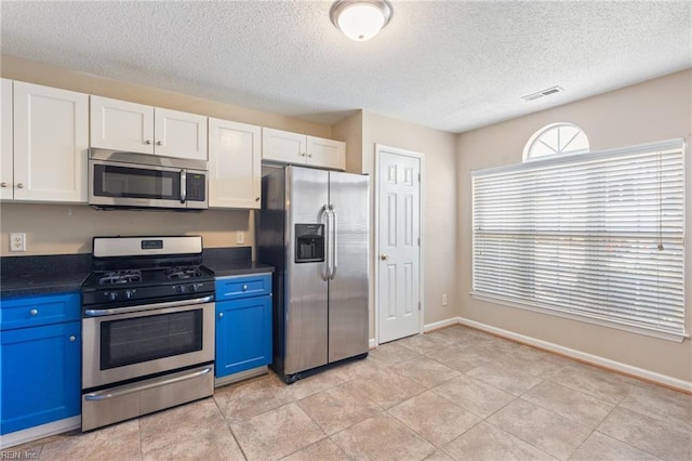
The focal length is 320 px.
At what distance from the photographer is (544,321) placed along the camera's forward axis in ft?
11.1

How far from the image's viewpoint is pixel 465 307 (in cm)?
420

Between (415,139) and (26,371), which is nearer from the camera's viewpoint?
(26,371)

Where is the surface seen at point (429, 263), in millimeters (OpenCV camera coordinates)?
(1057, 416, 3992)

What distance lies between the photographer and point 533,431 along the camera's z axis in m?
2.04

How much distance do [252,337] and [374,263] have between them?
146 centimetres

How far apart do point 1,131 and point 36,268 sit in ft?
3.23

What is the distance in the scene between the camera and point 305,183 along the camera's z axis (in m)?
2.72

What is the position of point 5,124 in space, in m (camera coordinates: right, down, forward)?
(-2.20, -0.68, 2.05)

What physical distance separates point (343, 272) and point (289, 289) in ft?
1.80

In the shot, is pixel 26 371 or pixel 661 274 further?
pixel 661 274

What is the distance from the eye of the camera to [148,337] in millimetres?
2215

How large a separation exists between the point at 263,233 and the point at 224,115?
1239 millimetres

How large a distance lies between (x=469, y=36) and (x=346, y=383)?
2.73m

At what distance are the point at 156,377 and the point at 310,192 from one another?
1.79 meters

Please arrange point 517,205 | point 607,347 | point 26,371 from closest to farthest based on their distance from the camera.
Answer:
1. point 26,371
2. point 607,347
3. point 517,205

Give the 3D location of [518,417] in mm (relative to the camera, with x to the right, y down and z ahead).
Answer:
(1193, 1291, 2189)

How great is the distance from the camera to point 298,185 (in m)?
2.69

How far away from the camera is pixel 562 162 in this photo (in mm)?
3199

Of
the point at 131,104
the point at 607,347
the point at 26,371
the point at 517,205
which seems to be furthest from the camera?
the point at 517,205

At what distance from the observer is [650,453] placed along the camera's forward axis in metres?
1.83

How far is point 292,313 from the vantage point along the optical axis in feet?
8.79

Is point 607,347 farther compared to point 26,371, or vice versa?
point 607,347
